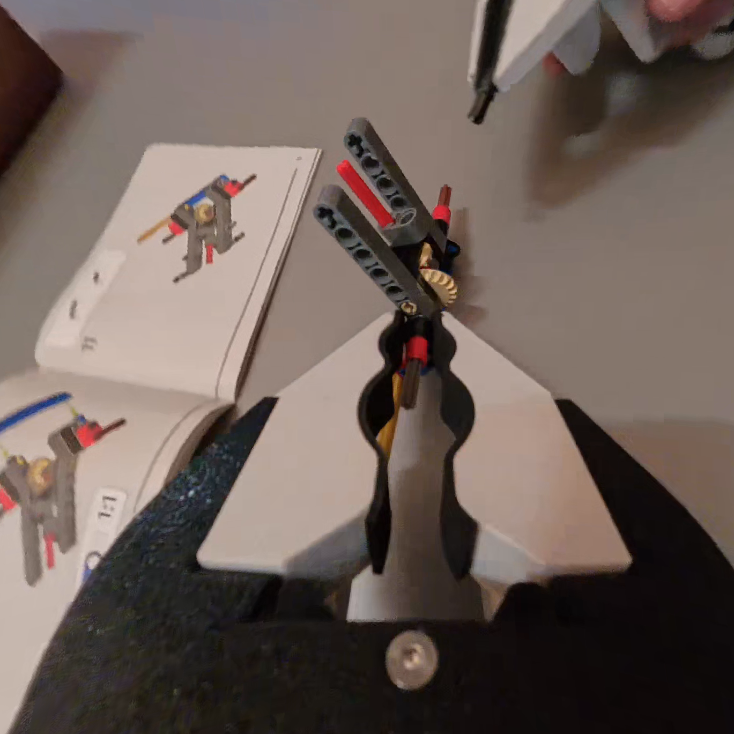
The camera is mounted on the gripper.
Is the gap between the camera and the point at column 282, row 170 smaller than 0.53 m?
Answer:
Yep.
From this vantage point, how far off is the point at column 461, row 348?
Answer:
11.0 cm.
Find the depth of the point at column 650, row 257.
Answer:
16.2 cm.
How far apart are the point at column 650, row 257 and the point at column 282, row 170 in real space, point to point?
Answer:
17.9 cm.
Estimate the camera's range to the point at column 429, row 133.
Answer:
21.4 cm.
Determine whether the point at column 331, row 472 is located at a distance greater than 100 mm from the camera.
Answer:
Nope.
